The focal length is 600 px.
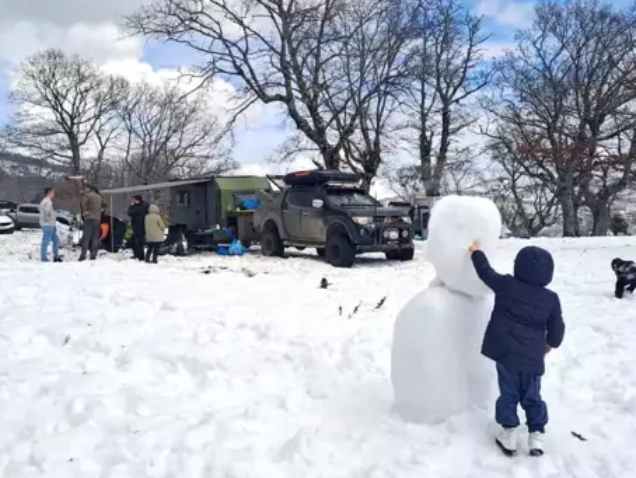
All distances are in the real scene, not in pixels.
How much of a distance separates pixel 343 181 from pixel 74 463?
12.1m

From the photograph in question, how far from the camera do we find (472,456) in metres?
3.82

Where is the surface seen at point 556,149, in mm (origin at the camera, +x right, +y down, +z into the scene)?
(11204, -4210, 28314)

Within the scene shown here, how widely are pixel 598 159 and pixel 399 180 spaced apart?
13386 millimetres

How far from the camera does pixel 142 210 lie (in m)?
14.8

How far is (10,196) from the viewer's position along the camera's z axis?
2410 inches

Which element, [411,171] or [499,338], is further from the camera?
[411,171]

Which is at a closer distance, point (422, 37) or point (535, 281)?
point (535, 281)

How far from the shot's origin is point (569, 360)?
5.79m

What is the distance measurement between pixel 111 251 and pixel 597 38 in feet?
92.4

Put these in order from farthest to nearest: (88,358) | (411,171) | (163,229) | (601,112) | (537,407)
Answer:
1. (411,171)
2. (601,112)
3. (163,229)
4. (88,358)
5. (537,407)

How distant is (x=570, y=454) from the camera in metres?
3.84

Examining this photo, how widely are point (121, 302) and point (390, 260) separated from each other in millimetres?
8179

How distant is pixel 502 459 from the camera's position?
3.79m

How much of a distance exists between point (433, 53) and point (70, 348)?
2812 centimetres

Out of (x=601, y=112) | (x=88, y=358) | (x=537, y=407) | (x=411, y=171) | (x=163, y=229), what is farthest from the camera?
(x=411, y=171)

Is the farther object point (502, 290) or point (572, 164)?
point (572, 164)

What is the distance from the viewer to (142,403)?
466cm

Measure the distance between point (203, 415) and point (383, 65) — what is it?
23.6 meters

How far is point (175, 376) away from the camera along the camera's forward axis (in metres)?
5.27

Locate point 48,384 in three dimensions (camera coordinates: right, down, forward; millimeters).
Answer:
(-2226, 1202, 4917)

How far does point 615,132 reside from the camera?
29097 mm

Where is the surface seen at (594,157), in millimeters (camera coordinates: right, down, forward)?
(13044, -3835, 28487)
